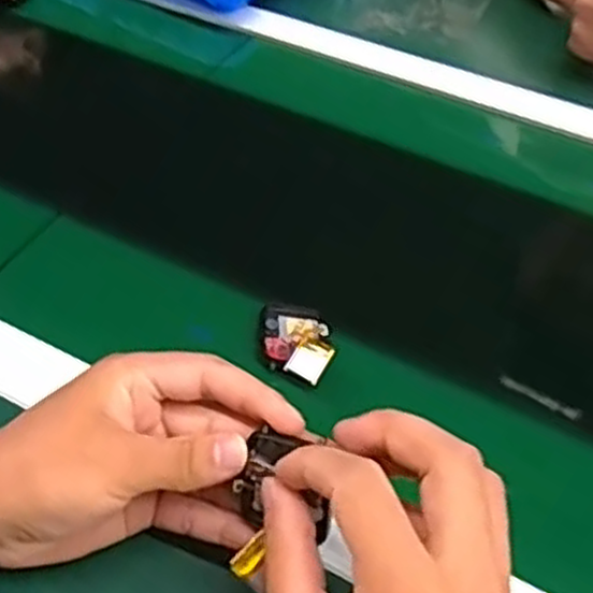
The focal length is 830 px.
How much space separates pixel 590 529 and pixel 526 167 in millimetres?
433

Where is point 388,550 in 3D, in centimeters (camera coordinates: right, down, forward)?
(2.6, 7.7, 26.5)

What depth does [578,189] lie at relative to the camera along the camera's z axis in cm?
79.5

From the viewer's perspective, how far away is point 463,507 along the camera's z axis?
0.917 ft

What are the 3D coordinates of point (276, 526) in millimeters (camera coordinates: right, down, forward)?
(-9, 83, 306)

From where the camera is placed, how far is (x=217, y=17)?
0.724 meters

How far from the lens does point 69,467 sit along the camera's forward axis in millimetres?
308

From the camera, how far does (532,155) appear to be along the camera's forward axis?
799 millimetres

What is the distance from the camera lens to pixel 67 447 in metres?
0.312

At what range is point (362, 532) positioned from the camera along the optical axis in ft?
0.883

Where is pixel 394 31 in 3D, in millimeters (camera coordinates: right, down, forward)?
(81, -231, 744)

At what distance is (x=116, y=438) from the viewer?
0.318 m

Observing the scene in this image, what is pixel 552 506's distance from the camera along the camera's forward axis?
0.457 metres
